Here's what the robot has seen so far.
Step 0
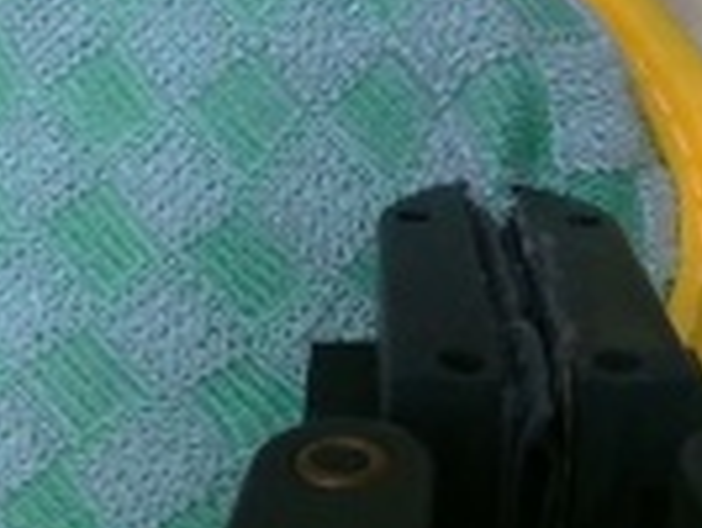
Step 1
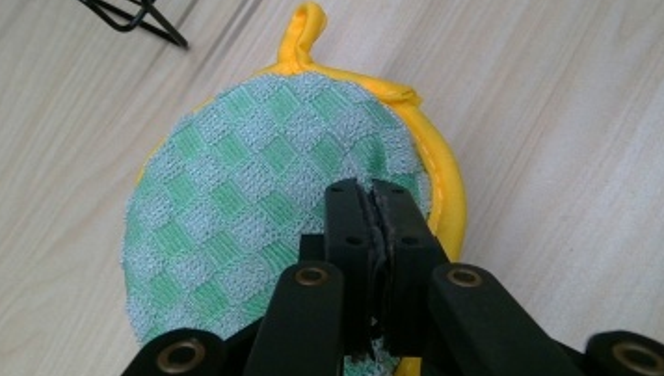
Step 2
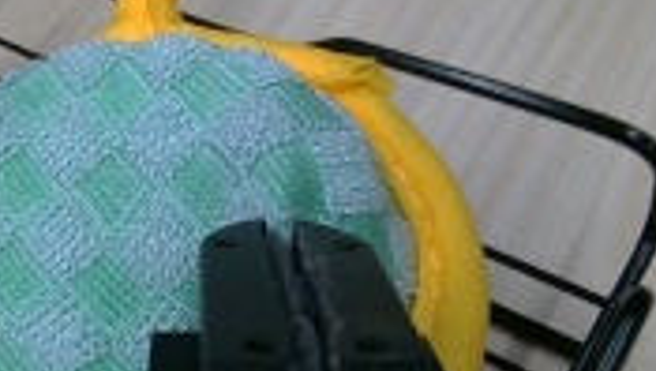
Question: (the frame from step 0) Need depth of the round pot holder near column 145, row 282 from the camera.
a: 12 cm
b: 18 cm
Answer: a

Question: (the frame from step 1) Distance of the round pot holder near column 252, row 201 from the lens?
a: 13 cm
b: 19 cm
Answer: a

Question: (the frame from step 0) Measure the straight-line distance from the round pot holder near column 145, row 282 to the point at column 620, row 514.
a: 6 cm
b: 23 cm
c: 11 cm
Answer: a

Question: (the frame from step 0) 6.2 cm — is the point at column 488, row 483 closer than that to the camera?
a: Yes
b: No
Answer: b

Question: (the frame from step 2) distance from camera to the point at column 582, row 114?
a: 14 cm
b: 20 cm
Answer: a

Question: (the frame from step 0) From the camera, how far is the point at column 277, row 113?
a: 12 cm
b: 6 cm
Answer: a

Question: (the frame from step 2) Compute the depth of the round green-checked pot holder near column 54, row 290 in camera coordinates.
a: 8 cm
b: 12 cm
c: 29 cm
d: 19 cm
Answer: b

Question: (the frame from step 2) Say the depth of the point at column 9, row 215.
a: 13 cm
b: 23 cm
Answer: a

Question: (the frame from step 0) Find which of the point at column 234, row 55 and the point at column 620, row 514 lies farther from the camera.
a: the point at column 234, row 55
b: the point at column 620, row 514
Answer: a

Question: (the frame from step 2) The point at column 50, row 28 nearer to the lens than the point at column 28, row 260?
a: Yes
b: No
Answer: b

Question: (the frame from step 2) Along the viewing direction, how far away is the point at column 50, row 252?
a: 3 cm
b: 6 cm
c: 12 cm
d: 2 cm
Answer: c

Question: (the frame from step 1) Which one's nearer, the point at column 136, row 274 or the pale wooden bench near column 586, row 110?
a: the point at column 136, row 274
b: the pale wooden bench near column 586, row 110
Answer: a

